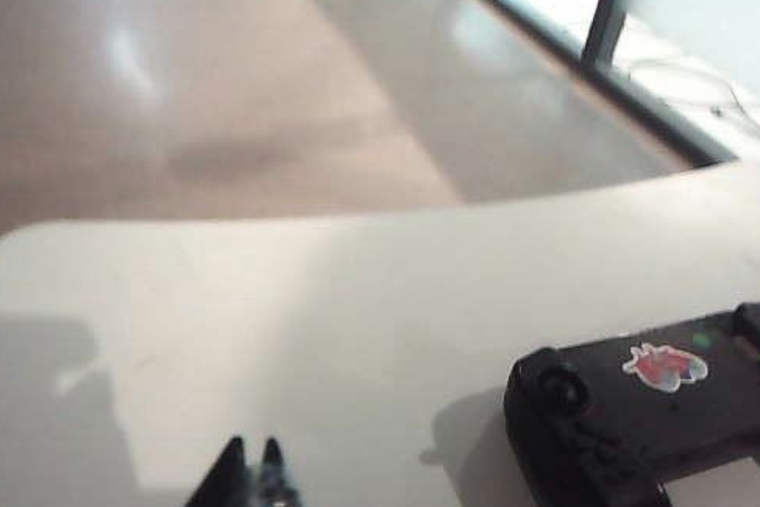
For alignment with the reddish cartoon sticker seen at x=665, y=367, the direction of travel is right.
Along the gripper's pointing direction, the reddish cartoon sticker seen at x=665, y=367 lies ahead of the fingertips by 9.8 in.
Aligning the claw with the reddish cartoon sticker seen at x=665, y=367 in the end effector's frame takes 8.2 in to the right and 8.6 in down.
